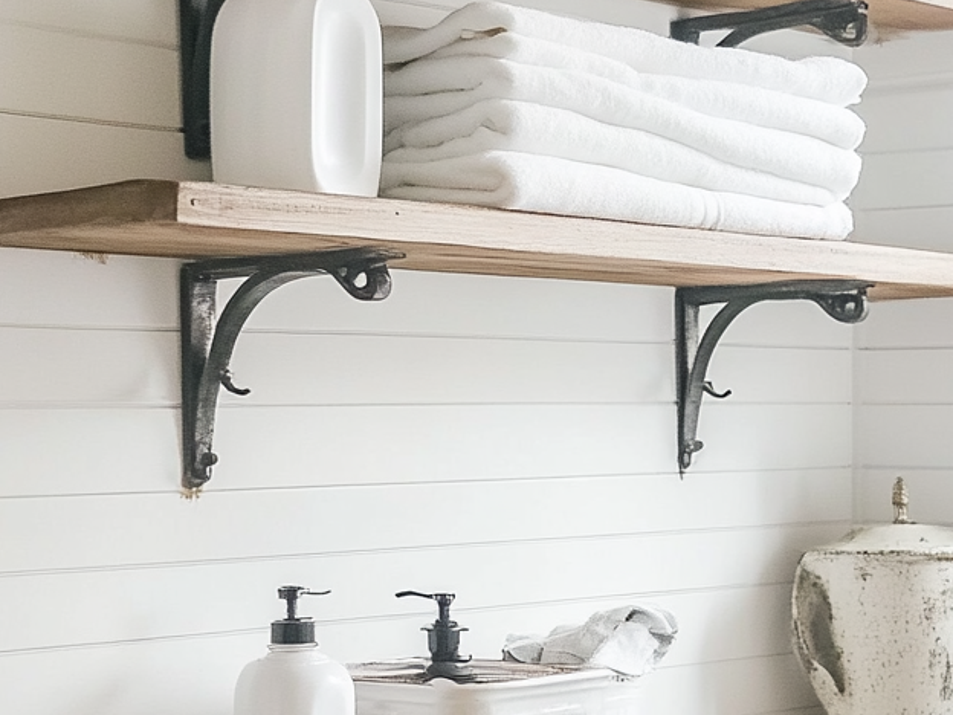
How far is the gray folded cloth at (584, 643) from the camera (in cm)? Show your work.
Opposite edges: (508, 637), (663, 657)
Real size ≈ 15.0 cm
Apparent size = √((663 − 508)² + (657 − 637)²) = 156 px
Focal length ≈ 2070 px
Depth = focal length × real size ÷ apparent size = 2070 × 15.0 ÷ 156 = 199.0 cm
